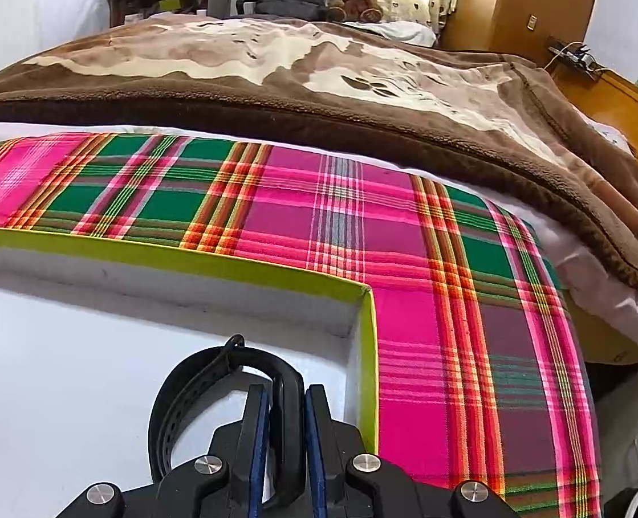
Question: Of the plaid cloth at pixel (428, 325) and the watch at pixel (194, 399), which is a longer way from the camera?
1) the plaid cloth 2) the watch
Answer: 1) the plaid cloth

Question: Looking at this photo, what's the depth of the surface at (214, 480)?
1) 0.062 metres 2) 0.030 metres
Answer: 1) 0.062 metres

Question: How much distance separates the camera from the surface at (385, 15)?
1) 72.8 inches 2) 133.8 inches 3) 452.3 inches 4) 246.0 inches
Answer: 1) 72.8 inches

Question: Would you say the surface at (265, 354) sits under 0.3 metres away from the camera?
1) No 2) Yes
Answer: 2) Yes

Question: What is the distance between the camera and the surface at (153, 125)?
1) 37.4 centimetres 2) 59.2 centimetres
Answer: 1) 37.4 centimetres

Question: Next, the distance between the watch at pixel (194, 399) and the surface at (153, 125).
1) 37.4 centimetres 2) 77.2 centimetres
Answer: 1) 37.4 centimetres

